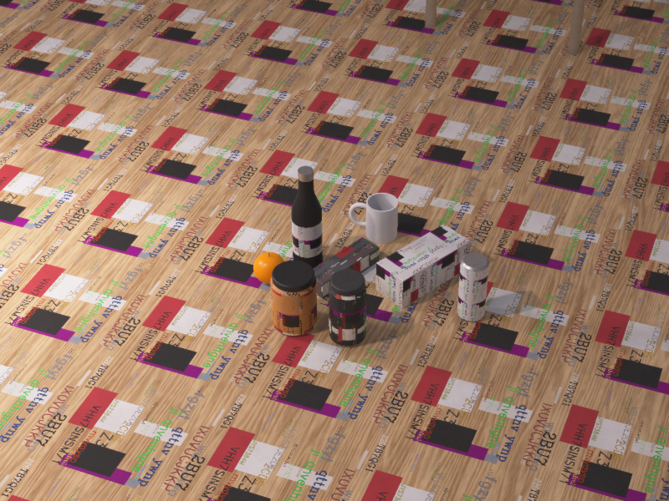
The estimated depth of the jar at (347,307) from the camera is 2.34 metres.
Measured from the camera, the can at (472,286) is 2.40 metres away.
The camera is separated from the box at (346,258) by 2.55 metres.
Looking through the camera, the mug at (379,217) is about 2.61 metres away.
The range from the camera to pixel (574,480) is 2.15 metres.
The actual distance between the box at (346,258) and the can at (472,286) is close to 0.28 metres.
The distance from the jar at (347,307) to the mug at (379,217) is 0.32 metres.
